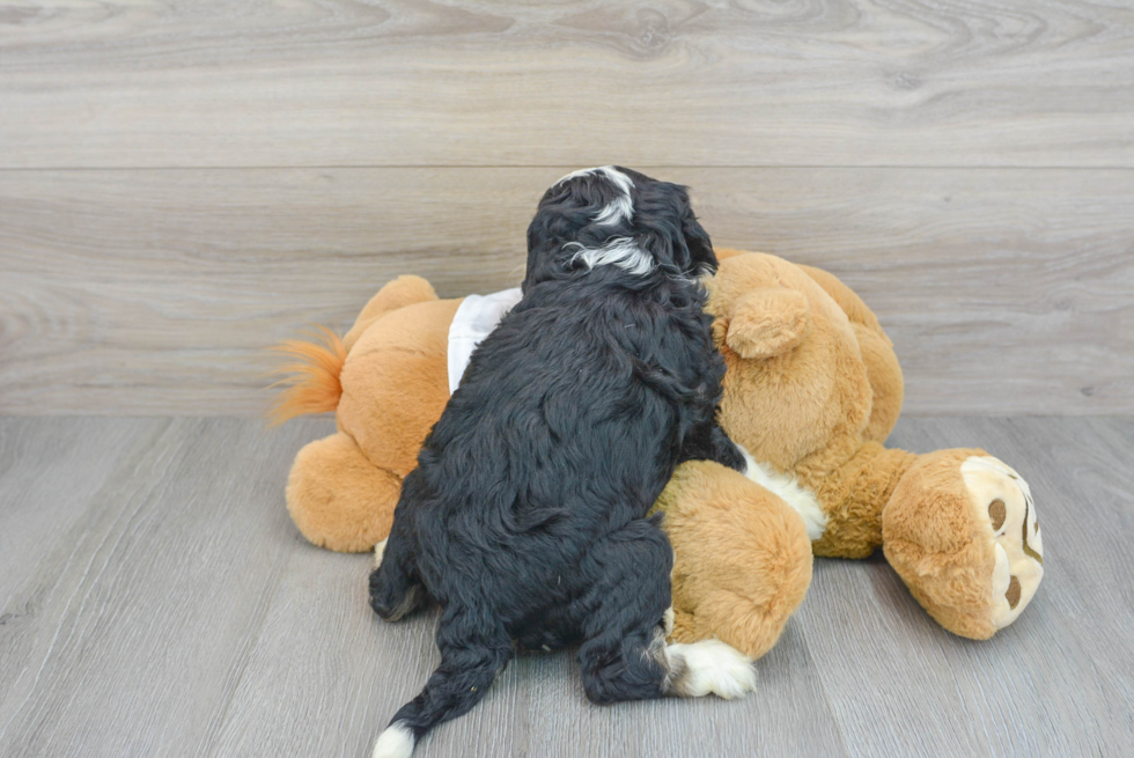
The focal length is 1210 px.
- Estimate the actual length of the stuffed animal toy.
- 46.0 centimeters
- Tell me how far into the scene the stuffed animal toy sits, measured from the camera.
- 68.5 centimeters
